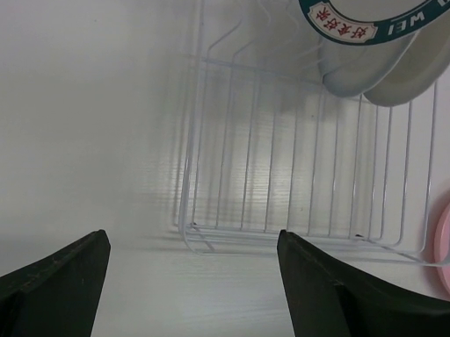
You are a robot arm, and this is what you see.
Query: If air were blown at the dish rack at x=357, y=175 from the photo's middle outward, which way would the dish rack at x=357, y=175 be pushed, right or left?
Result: right
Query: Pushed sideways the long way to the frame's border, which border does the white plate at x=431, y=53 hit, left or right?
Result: left
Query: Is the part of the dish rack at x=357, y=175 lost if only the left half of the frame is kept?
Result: yes
